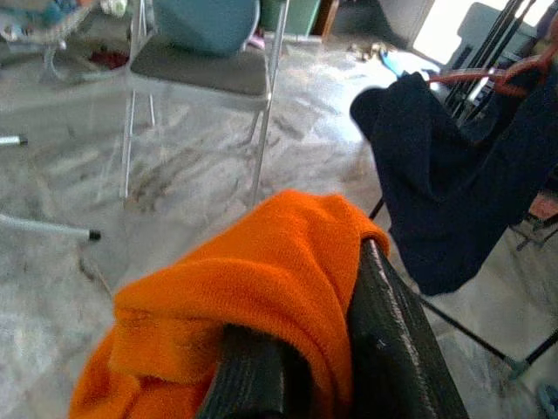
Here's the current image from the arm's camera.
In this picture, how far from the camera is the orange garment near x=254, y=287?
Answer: approx. 0.061m
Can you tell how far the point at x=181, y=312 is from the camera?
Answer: approx. 0.064m
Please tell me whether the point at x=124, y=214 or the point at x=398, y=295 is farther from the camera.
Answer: the point at x=124, y=214
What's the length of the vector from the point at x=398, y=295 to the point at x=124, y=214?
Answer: approx. 1.100m
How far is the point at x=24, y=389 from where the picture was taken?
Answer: approx. 0.718m
